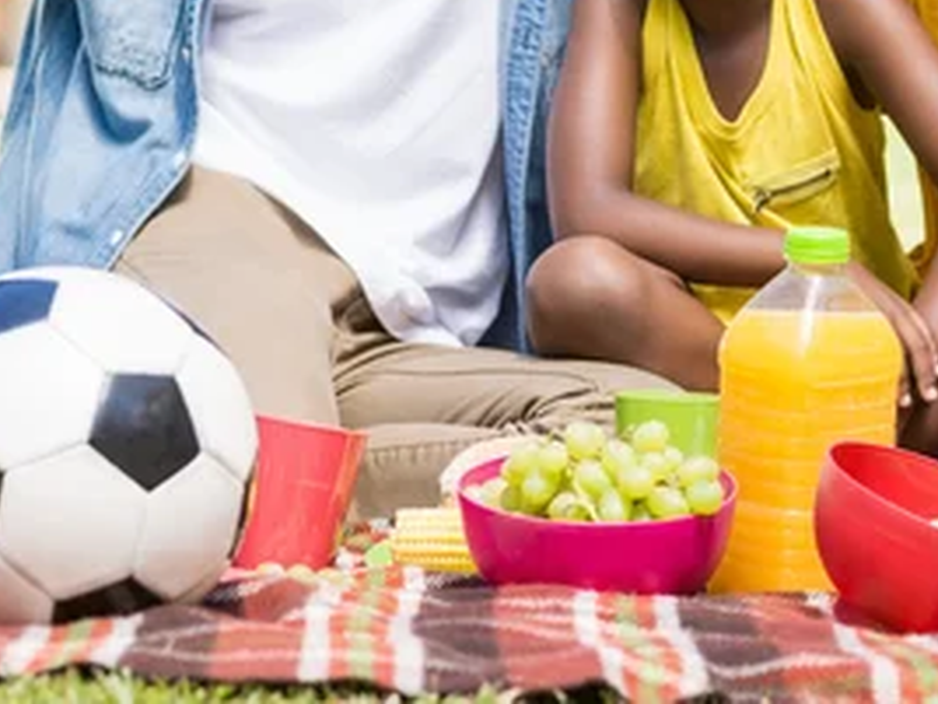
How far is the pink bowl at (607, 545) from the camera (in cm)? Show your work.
Opposite edges: (458, 507), (722, 554)
Real span ≈ 30.1 cm
Span in the image = √((722 - 458)² + (554 - 507)²) = 268 px
Focal length ≈ 2510 px
Depth = focal length × real span / span in the image = 2510 × 30.1 / 268 = 281.9 cm
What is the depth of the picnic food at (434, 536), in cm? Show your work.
Opposite edges: (389, 541), (468, 541)
Real span ≈ 9.4 cm
Span in the image = 468 - 389 = 79 px
Depth = focal length × real span / span in the image = 2510 × 9.4 / 79 = 298.7 cm
